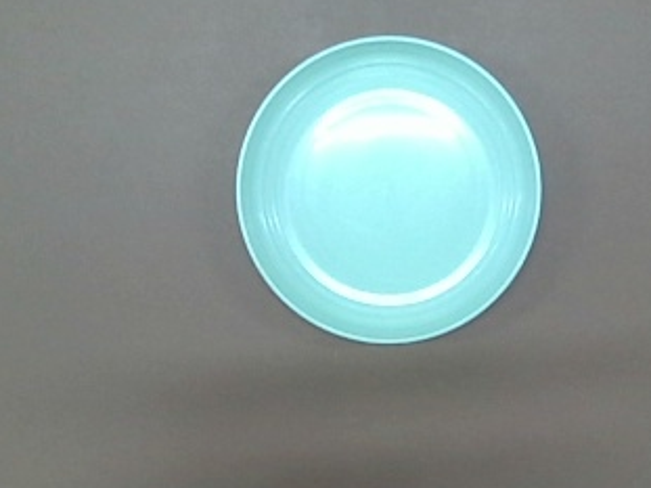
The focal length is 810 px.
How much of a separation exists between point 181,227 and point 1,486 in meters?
0.23

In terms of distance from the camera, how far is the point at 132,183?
1.860ft

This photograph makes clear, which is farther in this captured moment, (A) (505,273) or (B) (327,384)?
(B) (327,384)

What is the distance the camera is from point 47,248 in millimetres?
573

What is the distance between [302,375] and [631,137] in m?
0.28

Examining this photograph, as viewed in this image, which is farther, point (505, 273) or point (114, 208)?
point (114, 208)

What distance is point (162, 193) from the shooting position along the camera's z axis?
56.6 cm

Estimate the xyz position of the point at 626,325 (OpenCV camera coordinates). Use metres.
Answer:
(0.211, 0.057, 0.551)

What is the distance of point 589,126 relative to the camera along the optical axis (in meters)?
0.55

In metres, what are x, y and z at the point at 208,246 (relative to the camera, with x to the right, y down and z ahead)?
(-0.079, 0.002, 0.566)

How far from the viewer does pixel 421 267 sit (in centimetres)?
54.9

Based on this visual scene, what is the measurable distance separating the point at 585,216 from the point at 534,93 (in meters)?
0.09

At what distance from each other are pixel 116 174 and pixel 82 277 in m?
0.07

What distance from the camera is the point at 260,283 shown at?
0.56 metres

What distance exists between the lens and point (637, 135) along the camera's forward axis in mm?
544

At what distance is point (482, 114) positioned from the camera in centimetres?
53.6

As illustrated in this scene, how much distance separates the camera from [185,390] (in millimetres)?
573

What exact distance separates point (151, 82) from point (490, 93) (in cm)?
22.5

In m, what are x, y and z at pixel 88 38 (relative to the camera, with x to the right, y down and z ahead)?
(-0.155, -0.134, 0.563)

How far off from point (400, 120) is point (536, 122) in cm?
9.2
